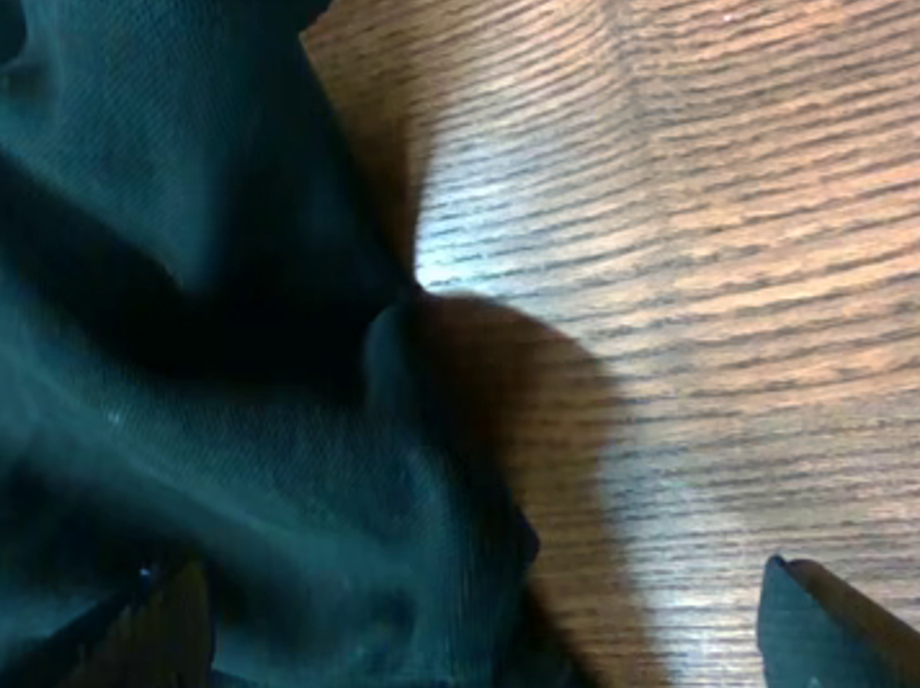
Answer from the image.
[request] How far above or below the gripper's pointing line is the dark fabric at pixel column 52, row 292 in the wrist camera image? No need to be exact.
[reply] Up 13 mm.
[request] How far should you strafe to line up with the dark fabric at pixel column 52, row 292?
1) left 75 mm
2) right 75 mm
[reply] 1)
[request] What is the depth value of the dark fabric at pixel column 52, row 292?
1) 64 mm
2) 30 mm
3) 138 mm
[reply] 3)
